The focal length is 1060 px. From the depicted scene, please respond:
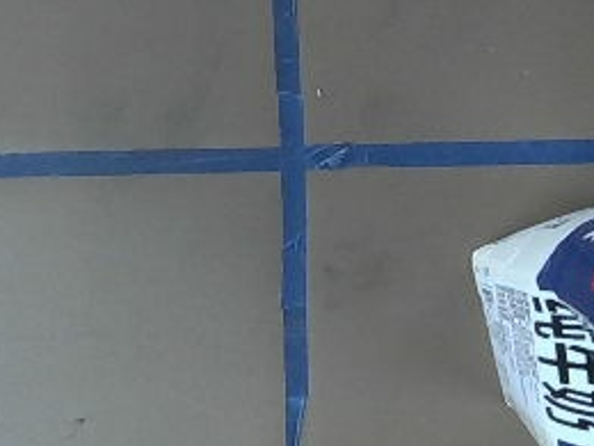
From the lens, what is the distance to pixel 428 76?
439mm

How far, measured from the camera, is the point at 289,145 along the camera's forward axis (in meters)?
0.442

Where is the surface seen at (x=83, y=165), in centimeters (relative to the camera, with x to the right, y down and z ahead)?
(-8.7, -2.3, 44.4)

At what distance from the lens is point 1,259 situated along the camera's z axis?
44.9 cm

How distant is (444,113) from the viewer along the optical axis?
44.0cm

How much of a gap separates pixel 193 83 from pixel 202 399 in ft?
0.432

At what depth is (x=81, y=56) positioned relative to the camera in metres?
0.440

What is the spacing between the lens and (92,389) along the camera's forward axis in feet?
1.488

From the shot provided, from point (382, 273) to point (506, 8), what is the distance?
0.388ft

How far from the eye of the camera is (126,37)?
43.9 centimetres

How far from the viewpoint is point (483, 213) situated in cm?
44.3

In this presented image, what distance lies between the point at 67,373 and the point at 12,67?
0.127 m

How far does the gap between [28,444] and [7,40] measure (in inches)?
6.62

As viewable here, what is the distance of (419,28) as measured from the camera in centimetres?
43.7

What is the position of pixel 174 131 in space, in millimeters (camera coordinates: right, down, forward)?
(-50, -37, 442)

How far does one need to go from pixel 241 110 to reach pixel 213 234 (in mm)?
52

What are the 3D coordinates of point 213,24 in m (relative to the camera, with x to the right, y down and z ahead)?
(-0.033, -0.079, 0.438)

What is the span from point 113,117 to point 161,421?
129 millimetres
